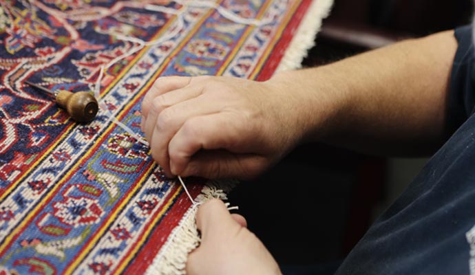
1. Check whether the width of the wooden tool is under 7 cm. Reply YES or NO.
YES.
